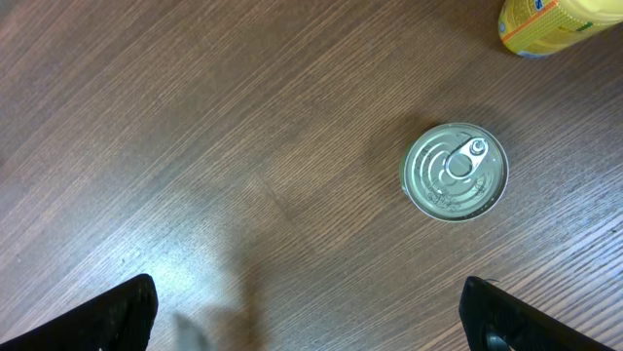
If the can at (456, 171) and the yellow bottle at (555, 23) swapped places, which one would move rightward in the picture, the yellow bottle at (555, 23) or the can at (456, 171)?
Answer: the can
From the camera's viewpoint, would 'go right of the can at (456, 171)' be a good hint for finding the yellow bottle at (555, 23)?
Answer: yes
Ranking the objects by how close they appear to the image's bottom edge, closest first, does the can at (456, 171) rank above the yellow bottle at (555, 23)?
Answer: yes
